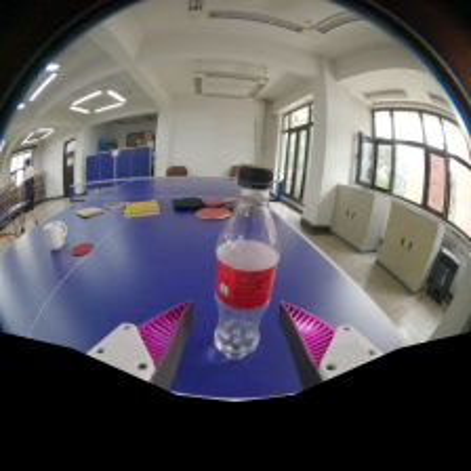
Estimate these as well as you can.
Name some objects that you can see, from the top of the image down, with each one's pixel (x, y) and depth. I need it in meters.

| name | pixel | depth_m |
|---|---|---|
| brown chair | [175, 171] | 5.528 |
| black case | [179, 202] | 1.005 |
| red table tennis paddle | [211, 202] | 1.068 |
| beige metal cabinet | [360, 215] | 2.325 |
| clear plastic bottle | [247, 247] | 0.158 |

